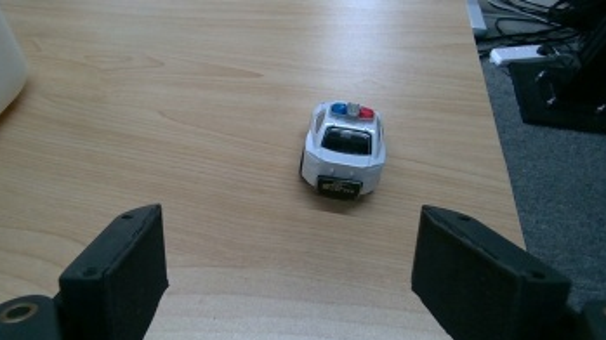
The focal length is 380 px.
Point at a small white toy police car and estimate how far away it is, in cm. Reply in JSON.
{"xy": [342, 160], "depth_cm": 17.9}
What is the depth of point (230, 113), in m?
0.241
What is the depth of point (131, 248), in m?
0.076
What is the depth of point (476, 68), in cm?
26.8
